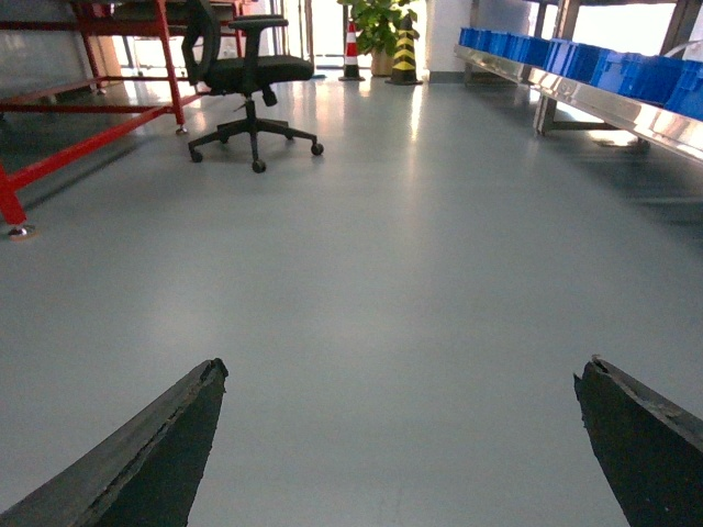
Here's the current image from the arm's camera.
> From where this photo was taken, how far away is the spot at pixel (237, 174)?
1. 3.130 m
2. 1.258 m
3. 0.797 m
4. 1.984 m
4. 1.984 m
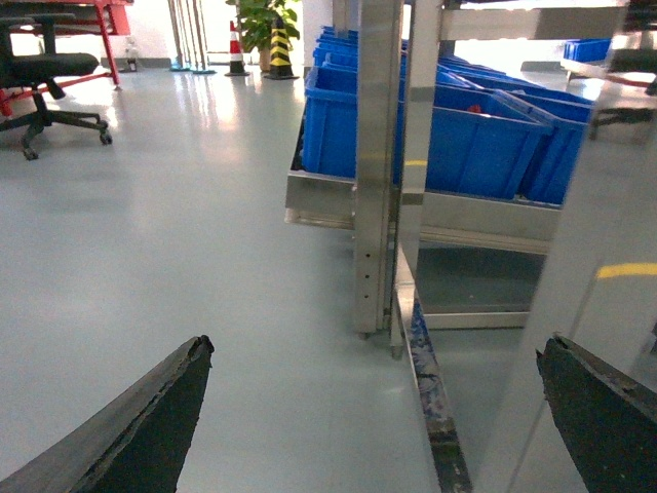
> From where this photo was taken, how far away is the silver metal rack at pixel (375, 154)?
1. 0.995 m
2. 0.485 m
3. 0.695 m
3. 0.695 m
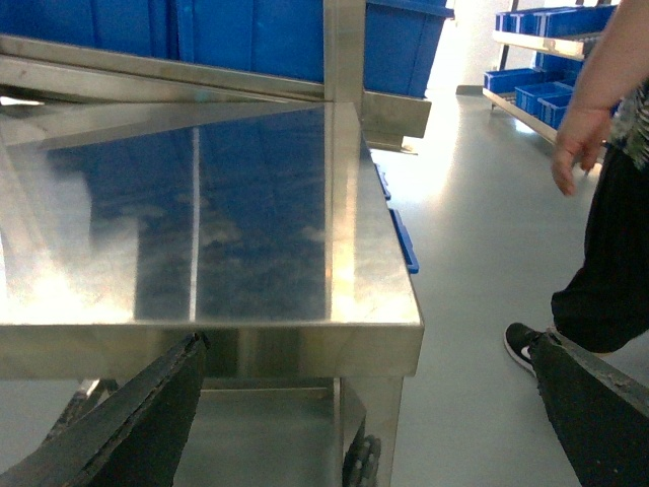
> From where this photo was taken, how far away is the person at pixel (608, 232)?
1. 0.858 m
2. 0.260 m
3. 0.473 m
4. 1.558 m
1. 0.858 m
